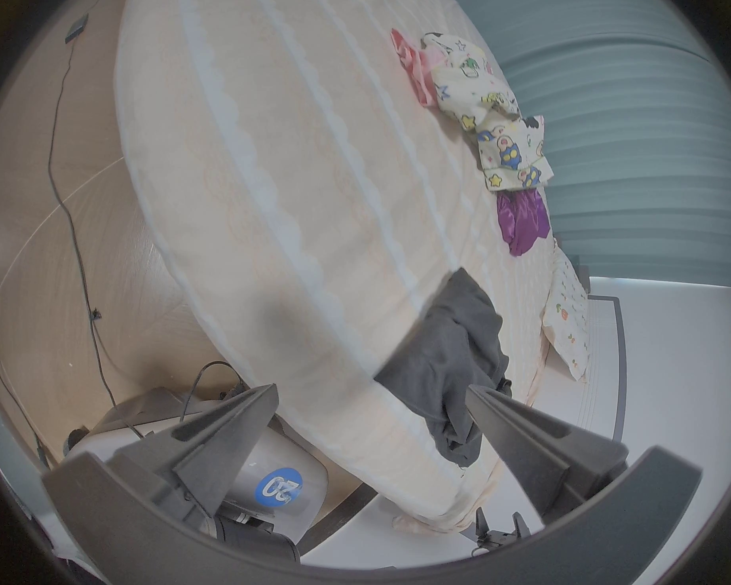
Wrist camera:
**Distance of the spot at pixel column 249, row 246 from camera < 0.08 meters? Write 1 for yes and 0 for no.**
0

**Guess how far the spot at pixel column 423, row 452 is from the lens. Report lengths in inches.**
Roughly 8.9 inches from the viewpoint.

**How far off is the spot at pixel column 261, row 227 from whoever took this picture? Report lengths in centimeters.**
The spot at pixel column 261, row 227 sits about 11.0 centimeters away.

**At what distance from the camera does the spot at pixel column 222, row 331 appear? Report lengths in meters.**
Roughly 0.107 meters from the viewpoint.

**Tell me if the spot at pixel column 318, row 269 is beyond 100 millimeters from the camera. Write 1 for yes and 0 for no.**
1

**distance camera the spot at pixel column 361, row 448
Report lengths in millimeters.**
I'd estimate 169 millimeters.

